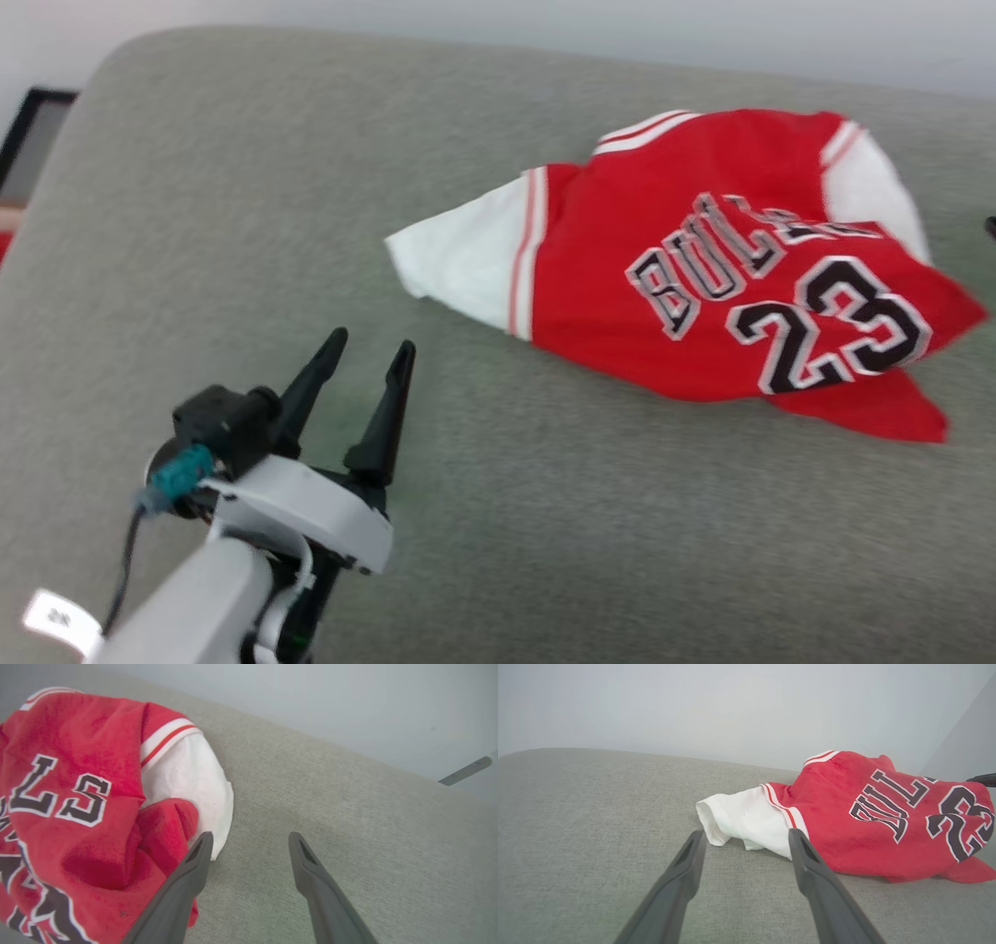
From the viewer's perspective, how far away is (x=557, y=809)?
224 millimetres

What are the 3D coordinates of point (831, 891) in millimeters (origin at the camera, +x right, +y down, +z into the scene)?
(28, 29, 69)

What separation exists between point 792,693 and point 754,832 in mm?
385

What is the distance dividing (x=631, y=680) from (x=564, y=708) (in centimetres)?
15.8

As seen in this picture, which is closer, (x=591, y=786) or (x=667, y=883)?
(x=667, y=883)

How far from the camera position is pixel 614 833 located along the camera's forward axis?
8.23 inches

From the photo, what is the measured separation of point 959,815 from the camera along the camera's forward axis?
21.2 cm

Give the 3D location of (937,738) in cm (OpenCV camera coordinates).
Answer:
(56.0, -19.5, 58.3)

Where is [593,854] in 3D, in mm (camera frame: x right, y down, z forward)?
(-139, 46, 189)

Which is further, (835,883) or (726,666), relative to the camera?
(726,666)

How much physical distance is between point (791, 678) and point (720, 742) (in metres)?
0.212

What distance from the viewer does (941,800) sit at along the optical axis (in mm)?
227

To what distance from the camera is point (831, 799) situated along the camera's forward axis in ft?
0.792

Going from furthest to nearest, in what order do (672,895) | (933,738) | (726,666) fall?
(933,738)
(726,666)
(672,895)

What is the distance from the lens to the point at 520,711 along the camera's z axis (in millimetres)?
409

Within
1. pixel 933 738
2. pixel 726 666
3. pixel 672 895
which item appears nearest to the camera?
pixel 672 895

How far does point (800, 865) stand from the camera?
83mm

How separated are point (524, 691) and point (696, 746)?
0.346m

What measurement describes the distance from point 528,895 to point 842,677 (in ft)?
1.949

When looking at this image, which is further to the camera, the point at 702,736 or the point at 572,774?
the point at 702,736

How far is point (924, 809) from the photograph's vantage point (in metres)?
0.229

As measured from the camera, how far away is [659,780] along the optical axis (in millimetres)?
287

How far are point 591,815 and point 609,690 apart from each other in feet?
1.051
